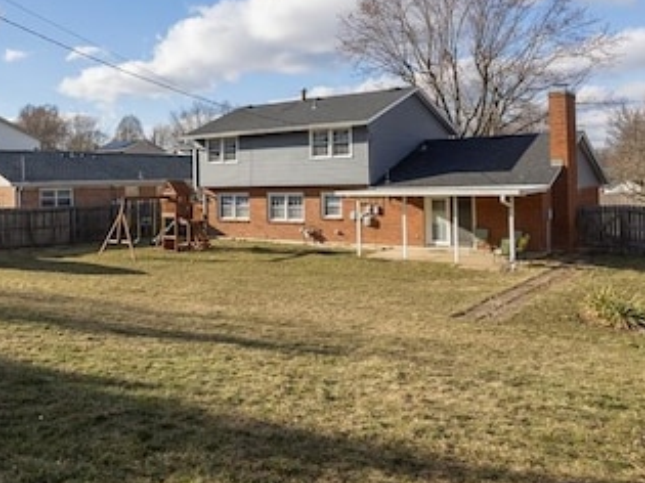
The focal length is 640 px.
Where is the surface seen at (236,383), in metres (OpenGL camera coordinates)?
(-0.95, -1.51, -6.93)

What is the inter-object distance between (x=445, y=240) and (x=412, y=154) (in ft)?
14.7

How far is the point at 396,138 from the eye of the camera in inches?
976

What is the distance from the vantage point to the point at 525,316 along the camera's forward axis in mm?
12239

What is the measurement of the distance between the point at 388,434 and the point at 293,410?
927mm

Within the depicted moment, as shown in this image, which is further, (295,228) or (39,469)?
(295,228)

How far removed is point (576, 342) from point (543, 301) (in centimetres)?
344

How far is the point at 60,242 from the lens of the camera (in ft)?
79.9

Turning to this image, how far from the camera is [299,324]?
35.1ft

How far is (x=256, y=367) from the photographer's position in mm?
7681

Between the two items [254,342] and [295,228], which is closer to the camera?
[254,342]

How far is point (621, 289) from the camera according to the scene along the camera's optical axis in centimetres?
1522

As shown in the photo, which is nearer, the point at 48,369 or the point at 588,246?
the point at 48,369

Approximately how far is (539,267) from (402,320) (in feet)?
29.4

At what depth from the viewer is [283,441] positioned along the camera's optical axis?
5441mm

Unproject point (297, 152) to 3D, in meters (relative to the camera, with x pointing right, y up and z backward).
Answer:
(-1.02, 3.49, -24.79)

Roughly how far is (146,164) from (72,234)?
1205cm

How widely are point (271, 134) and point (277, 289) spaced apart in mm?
12078

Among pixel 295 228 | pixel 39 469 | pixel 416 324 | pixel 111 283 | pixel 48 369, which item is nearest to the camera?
pixel 39 469

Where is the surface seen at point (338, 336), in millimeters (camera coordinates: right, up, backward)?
(181, -1382, -9826)

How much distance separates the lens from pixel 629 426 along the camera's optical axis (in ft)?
21.4

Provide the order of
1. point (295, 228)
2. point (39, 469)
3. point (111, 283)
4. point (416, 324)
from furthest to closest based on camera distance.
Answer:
point (295, 228) > point (111, 283) > point (416, 324) > point (39, 469)

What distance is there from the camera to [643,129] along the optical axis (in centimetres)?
4503
